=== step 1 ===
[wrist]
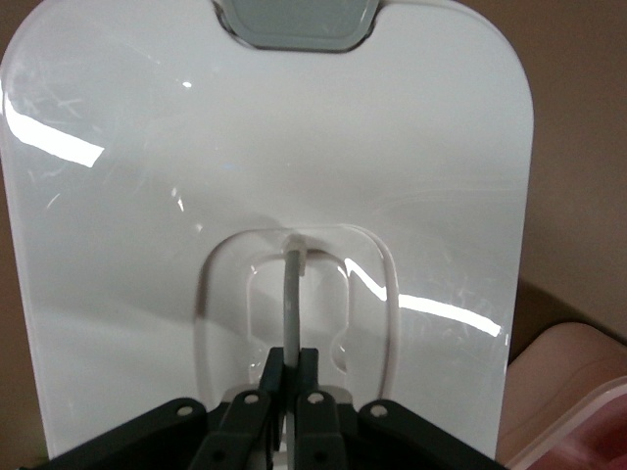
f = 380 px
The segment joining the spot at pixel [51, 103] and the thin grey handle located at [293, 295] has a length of 12 centimeters.
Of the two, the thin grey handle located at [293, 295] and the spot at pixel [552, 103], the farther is the spot at pixel [552, 103].
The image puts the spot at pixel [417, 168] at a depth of 18 centimeters.
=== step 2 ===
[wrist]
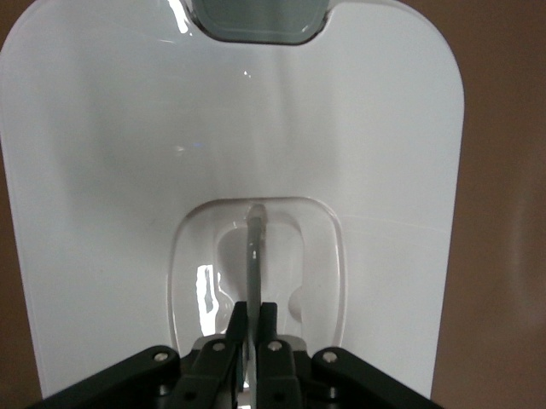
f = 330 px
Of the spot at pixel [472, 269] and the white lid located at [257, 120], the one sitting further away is the spot at pixel [472, 269].
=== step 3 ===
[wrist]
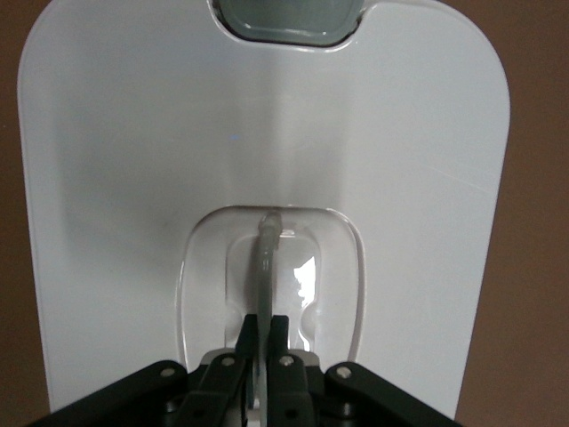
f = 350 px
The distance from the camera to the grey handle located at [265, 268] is 17 centimeters.
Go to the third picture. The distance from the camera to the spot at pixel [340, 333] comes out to 19 centimeters.
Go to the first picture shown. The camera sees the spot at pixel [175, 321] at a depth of 17 centimeters.
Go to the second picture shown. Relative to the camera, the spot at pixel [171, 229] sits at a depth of 17 centimeters.
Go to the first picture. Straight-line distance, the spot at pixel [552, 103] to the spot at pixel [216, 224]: 41 centimeters.
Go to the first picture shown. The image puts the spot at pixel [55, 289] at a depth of 16 centimeters.
